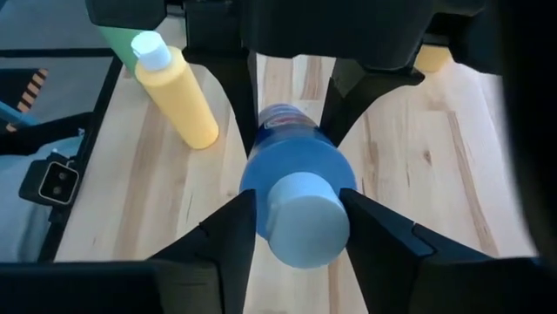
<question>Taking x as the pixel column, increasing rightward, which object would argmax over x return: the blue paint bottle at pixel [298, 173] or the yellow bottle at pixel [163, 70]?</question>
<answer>the blue paint bottle</answer>
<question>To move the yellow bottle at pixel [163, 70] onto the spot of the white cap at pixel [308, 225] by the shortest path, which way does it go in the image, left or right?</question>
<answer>right</answer>
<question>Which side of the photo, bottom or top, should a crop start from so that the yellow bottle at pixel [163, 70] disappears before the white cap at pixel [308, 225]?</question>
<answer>top</answer>
